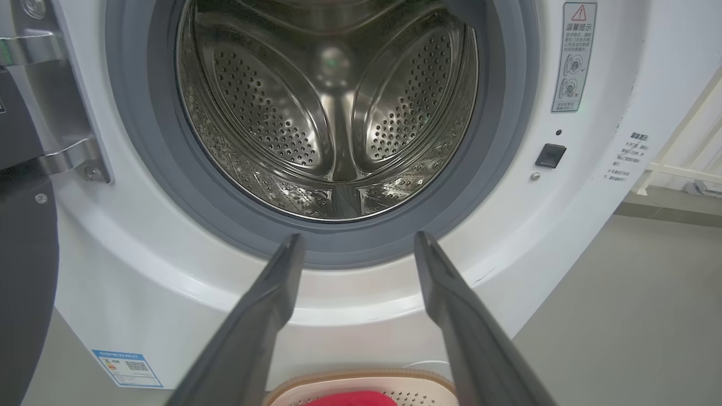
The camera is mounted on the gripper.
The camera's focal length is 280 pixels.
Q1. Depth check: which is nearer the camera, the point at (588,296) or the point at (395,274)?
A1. point at (395,274)

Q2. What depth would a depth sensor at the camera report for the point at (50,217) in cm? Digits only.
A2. 18.8

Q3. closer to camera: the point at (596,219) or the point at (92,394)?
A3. point at (596,219)

